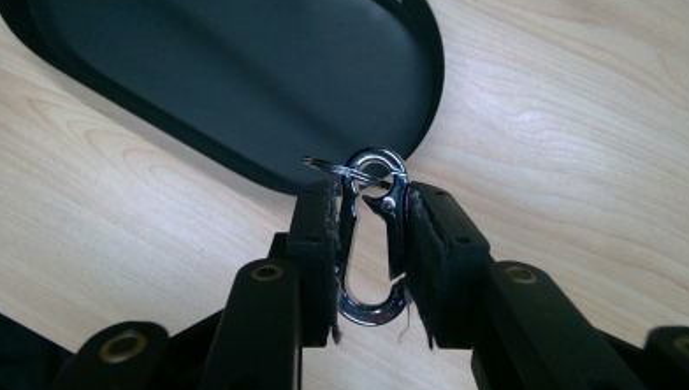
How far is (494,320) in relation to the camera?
0.225ft

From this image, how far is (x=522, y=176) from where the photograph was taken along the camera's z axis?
0.253 m

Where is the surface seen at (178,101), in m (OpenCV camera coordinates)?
(-0.112, -0.063, 0.256)

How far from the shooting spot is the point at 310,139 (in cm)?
25.5

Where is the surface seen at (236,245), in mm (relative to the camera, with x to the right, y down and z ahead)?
(-73, 34, 256)

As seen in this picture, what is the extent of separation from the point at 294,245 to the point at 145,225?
21.8cm

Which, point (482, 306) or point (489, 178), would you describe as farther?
point (489, 178)

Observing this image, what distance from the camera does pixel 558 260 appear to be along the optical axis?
9.95 inches

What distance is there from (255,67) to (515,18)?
0.175 meters

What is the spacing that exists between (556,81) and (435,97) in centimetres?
8.2

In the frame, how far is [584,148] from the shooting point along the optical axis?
0.253m

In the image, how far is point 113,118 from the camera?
0.844 ft

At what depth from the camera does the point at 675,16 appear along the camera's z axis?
0.828 ft

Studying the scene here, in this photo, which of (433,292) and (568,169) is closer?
(433,292)

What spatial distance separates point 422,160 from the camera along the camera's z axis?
0.254 meters

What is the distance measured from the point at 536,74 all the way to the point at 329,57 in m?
0.137

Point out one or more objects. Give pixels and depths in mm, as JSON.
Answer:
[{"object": "black oval tray", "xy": [232, 69], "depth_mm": 256}, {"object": "wooden tabletop", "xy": [584, 122], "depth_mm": 253}, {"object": "carabiner", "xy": [373, 241], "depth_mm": 255}]
